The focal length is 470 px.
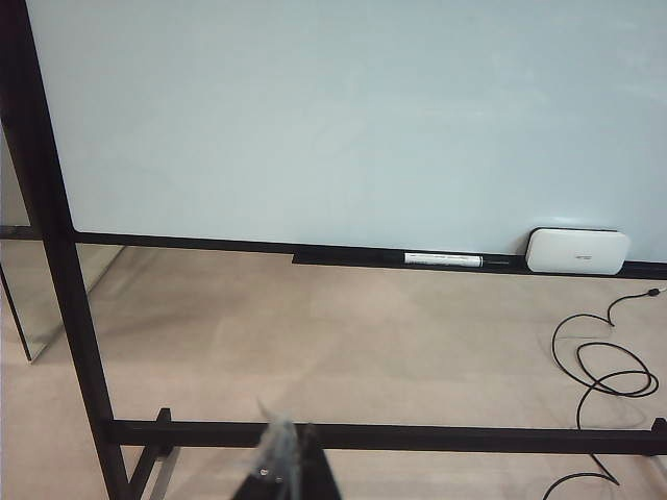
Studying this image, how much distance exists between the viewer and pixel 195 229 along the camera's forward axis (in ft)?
2.12

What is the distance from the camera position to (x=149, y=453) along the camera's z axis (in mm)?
1065

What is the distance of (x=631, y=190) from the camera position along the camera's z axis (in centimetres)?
62.3

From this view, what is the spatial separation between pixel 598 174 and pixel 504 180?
0.12m

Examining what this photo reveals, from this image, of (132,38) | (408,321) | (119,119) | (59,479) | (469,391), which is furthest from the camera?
(408,321)

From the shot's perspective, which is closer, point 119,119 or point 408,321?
point 119,119

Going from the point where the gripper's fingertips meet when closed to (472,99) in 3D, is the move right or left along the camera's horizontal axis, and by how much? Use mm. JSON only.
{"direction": "right", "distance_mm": 165}

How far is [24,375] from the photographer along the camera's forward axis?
4.549 feet

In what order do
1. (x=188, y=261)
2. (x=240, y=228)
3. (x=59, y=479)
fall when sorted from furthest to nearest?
(x=188, y=261)
(x=59, y=479)
(x=240, y=228)

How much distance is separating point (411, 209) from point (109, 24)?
0.42 m

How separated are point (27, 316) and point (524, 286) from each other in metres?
1.86

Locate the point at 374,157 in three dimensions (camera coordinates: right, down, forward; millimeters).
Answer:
(41, -119, 602)

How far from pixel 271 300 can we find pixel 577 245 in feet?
4.31

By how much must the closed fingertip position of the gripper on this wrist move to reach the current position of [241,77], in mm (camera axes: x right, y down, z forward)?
(-110, -242, 462)

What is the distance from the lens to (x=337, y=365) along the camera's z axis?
1.48 m

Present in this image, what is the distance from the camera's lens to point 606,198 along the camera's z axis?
2.061 feet

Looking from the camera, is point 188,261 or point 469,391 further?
point 188,261

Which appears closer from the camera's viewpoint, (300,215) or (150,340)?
(300,215)

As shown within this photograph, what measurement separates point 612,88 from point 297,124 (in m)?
0.38

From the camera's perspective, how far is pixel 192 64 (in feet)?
1.80

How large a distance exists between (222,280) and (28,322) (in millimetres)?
659

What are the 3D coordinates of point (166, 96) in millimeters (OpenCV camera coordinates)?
(-210, -185, 567)

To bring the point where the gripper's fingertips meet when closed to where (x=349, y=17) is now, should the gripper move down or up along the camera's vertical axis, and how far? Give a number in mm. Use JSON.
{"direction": "up", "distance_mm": 299}

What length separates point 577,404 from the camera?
1.37 metres

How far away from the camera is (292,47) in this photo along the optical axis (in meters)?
0.54

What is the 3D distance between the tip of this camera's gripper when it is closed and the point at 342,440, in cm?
78.2

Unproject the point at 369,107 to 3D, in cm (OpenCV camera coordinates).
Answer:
(3.2, -17.4, 57.3)
